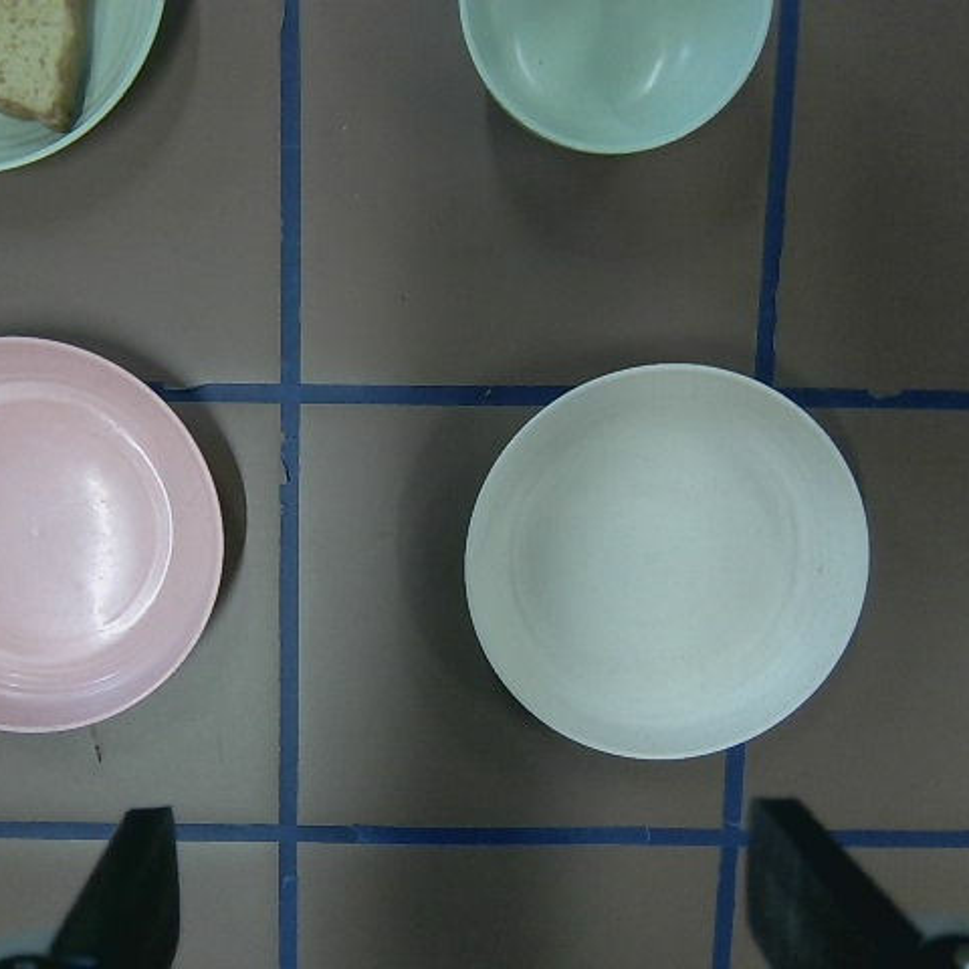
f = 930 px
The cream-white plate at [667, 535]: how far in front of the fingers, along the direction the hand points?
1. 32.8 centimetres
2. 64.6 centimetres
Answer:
1
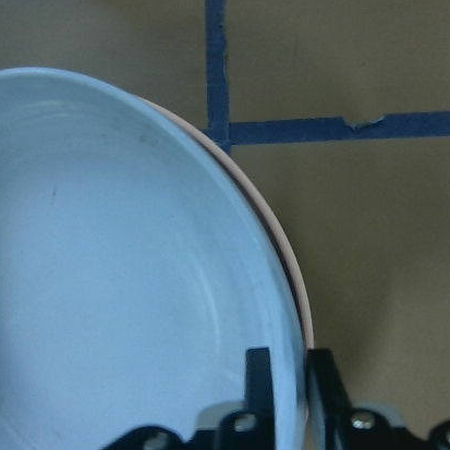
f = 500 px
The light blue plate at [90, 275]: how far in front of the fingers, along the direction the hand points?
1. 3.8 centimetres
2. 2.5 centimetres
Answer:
1
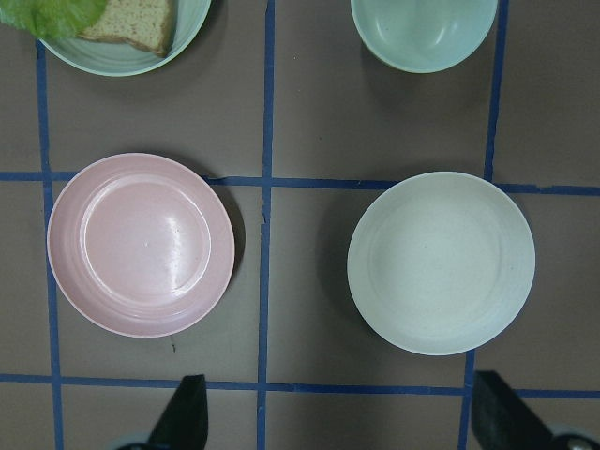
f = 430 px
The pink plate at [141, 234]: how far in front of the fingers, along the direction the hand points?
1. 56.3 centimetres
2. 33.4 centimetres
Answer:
2
